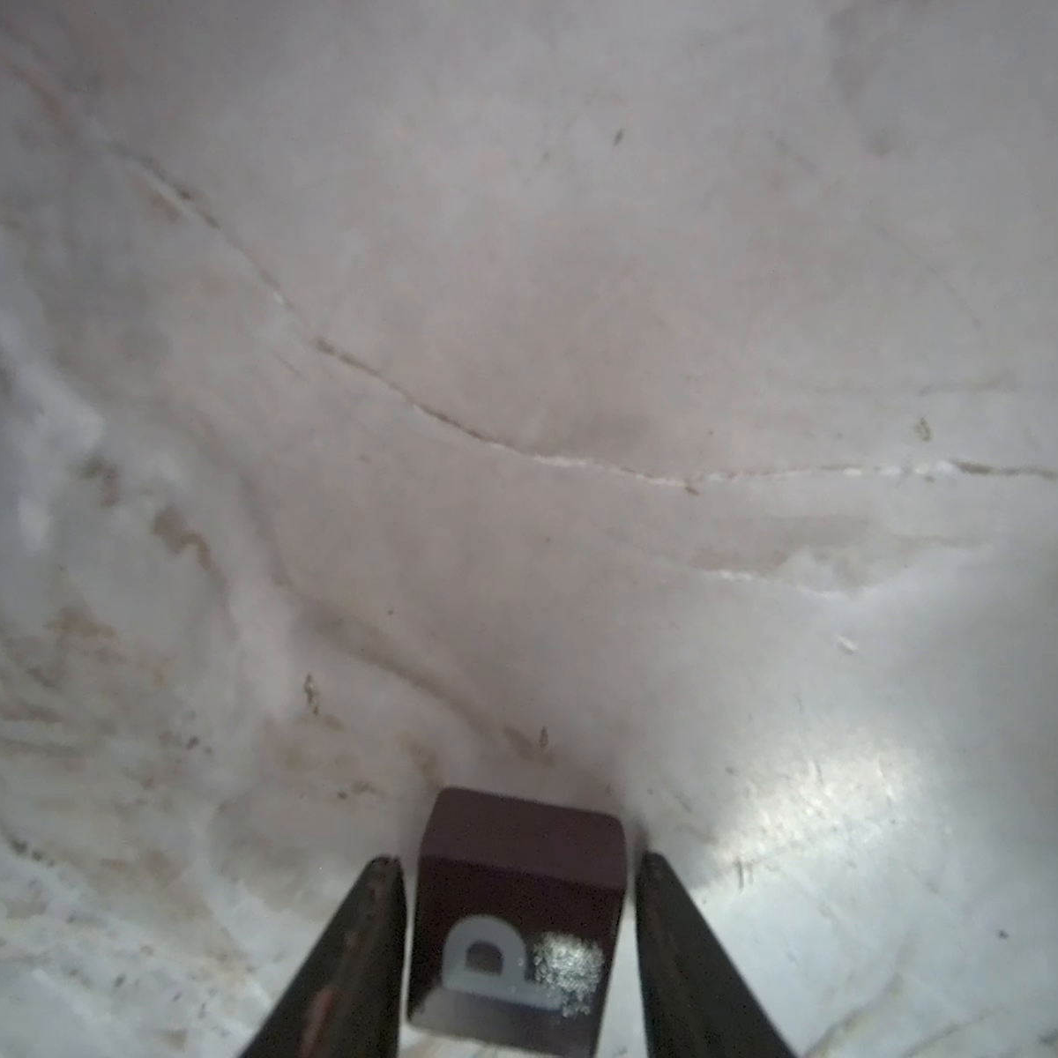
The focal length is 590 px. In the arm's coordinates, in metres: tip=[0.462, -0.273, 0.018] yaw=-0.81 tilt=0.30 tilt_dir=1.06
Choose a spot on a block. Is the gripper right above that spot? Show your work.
Block: pixel (525, 865)
Where the gripper would land: (524, 886)
Offset right in the image ≈ 0.001 m
Offset up in the image ≈ 0.010 m
Image right, in the arm's axes = (cos(yaw), sin(yaw)) = (cos(-0.81), sin(-0.81)) = (0.689, -0.724)
Image up, in the arm's axes = (-sin(yaw), cos(yaw)) = (0.724, 0.689)
Move = offset right × image right + offset up × image up = 0.001 × (0.689, -0.724) + 0.010 × (0.724, 0.689) = (0.008, 0.006) m
Goal = tip + move = (0.462, -0.273) + (0.008, 0.006) = (0.470, -0.267) m
Distance to move = √(0.008² + 0.006²) = 0.010 m
Lined up (within 0.02 m)? 0.010 < 0.02, so yes
